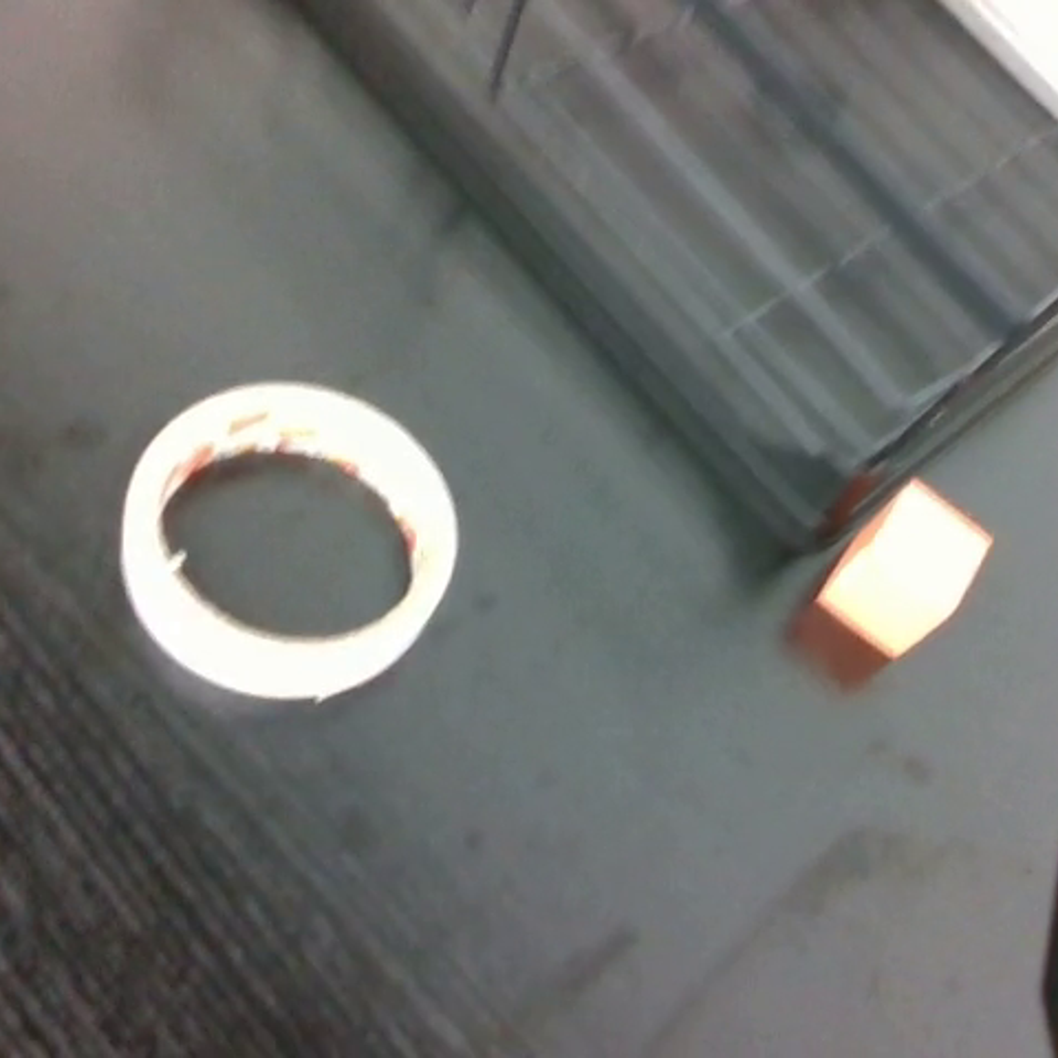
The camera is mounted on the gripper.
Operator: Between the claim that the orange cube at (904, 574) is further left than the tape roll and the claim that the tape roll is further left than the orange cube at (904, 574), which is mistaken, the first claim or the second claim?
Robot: The first claim
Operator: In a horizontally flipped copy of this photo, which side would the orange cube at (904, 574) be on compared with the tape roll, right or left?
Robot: Left
